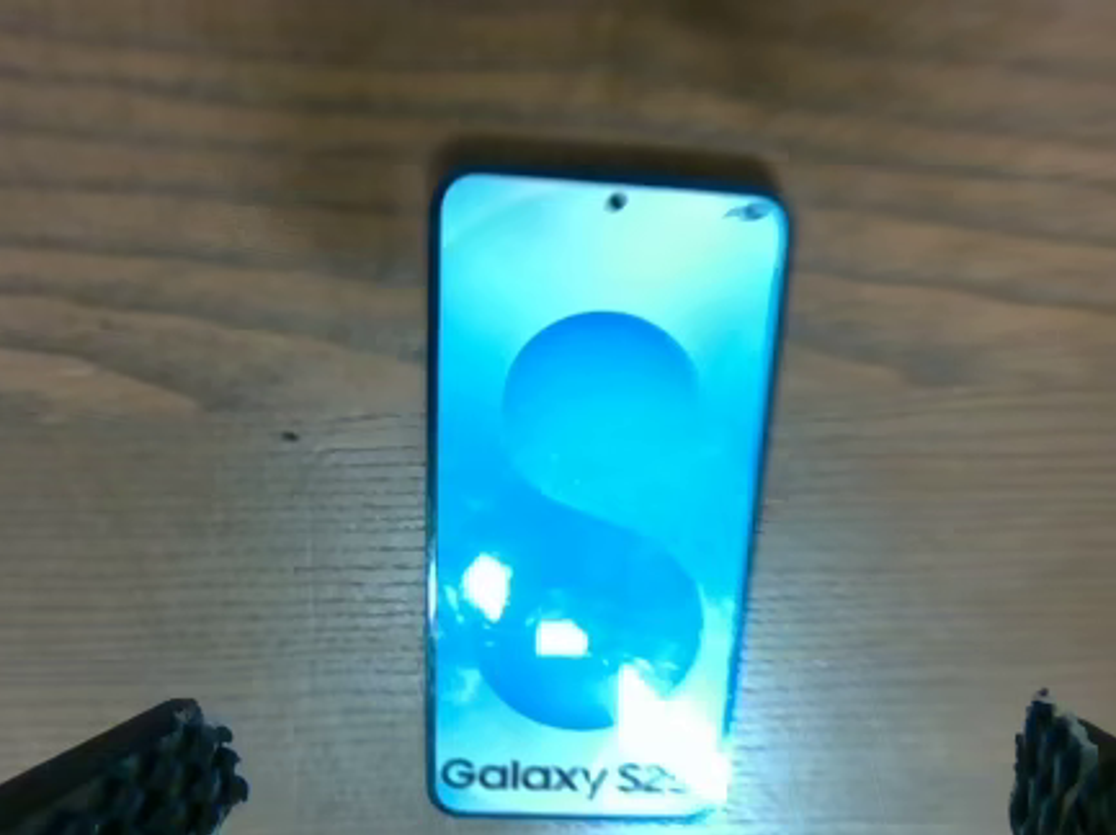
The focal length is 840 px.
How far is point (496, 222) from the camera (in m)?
0.169
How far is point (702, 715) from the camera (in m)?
0.206
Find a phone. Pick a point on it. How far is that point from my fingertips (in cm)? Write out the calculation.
Where the fingertips would meet: pixel (622, 761), depth ≈ 9.5 cm
Phone: pixel (604, 279), depth ≈ 17.3 cm
Forward = object depth − fingertip depth = 17.3 − 9.5 = 7.8 cm
Right of the fingertips ≈ -0.5 cm
Down from the fingertips ≈ -7.2 cm
Distance = √(forward² + right² + down²) = √(7.8² + (-0.5)² + (-7.2)²) = 10.6 cm
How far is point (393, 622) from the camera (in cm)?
20.2
